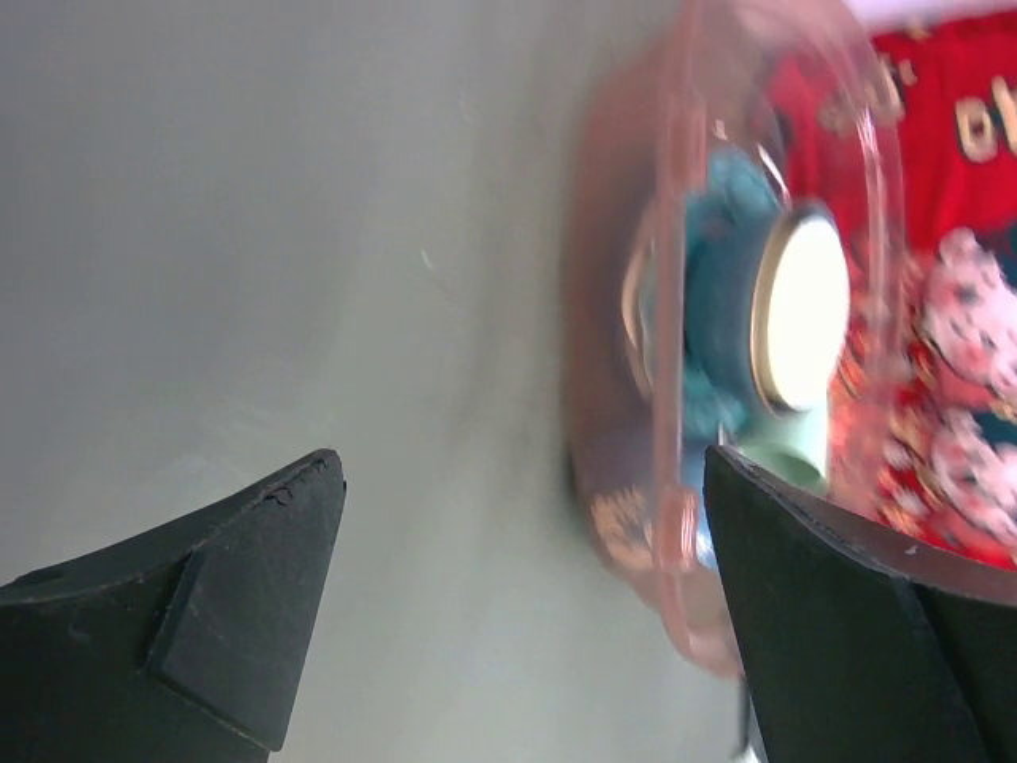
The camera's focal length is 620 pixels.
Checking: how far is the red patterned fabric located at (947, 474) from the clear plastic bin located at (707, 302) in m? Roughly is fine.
0.42 metres.
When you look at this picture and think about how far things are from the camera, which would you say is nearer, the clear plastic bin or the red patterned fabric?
The clear plastic bin.
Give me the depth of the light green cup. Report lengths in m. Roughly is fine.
0.47 metres.
